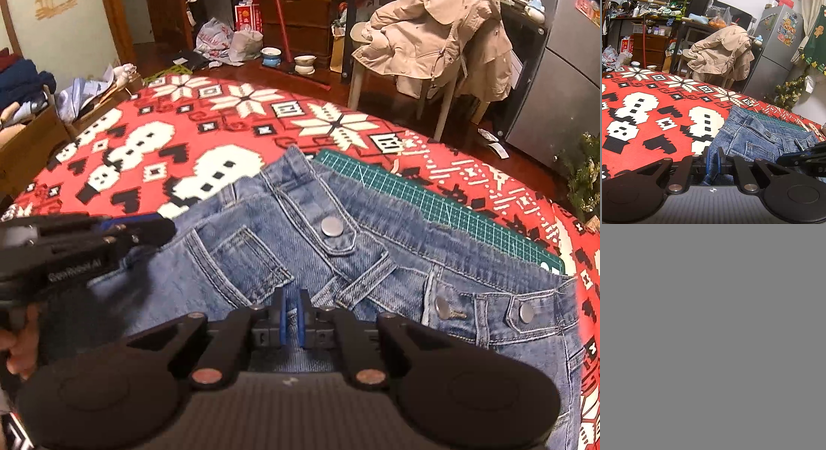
please estimate depth for the beige coat at pixel column 722, row 53
Use millimetres. The beige coat at pixel column 722, row 53 lies at roughly 891 millimetres from the camera.
The jeans at pixel column 748, row 137 nearer to the lens than the grey fridge at pixel column 773, row 51? (Y/N) Y
How far off is the jeans at pixel column 748, row 137 from the small decorated tree at pixel column 788, row 93? Use millimetres. distance from the small decorated tree at pixel column 788, row 93 to the jeans at pixel column 748, row 137 is roughly 1446 millimetres
For the point at column 637, row 86 and the point at column 804, row 109, whose distance to the camera is larger? Of the point at column 637, row 86 and the point at column 804, row 109, the one sitting further away is the point at column 804, row 109.
Give the depth of the point at column 762, row 62 relative to the camera. Use millimetres. The distance between the camera and the point at column 762, row 62 comes out to 1402 millimetres.
Do you think the point at column 714, row 12 or the small decorated tree at pixel column 788, row 93 is closer to the camera? Of the two, the point at column 714, row 12 and the small decorated tree at pixel column 788, row 93, the one nearest the camera is the point at column 714, row 12.
What's the distance to the point at column 759, row 61 from the camera position? Use millimetres. From where the picture was taken, the point at column 759, row 61 is about 1394 millimetres away.
Estimate how far from the lens the point at column 666, row 19 is. Use millimetres. In camera coordinates, the point at column 666, row 19 has a depth of 1160 millimetres.
